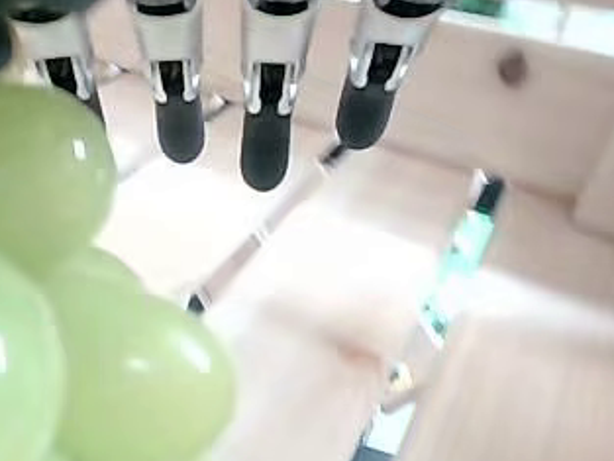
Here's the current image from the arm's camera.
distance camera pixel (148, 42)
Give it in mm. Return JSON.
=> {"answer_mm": 134}
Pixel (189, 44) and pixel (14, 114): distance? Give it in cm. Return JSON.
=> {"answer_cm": 6.7}
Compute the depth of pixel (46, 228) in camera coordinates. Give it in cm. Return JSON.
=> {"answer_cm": 7.9}
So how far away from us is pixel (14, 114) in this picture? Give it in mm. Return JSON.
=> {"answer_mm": 77}
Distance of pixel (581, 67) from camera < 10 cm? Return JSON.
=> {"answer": false}
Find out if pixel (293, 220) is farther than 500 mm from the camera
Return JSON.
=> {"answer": false}
